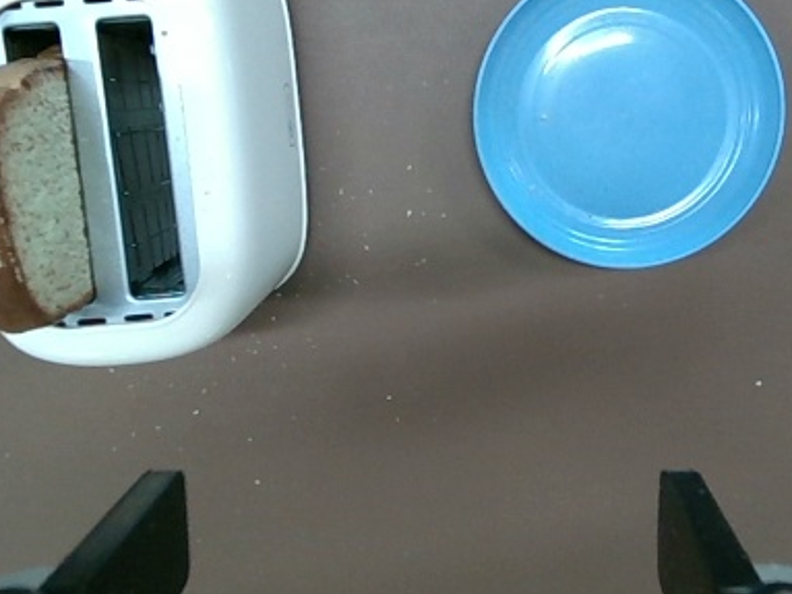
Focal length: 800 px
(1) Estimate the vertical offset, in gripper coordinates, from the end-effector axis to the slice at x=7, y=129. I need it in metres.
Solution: Move 0.071 meters up.
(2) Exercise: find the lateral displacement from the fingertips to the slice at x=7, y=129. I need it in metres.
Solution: Maybe 0.168 meters to the left.
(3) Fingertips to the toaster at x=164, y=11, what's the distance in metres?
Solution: Estimated at 0.272 meters.
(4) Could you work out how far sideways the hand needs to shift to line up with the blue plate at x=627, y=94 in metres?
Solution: Something like 0.108 meters to the right.
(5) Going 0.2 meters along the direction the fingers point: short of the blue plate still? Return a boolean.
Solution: True
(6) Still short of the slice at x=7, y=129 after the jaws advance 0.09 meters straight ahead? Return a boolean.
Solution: True
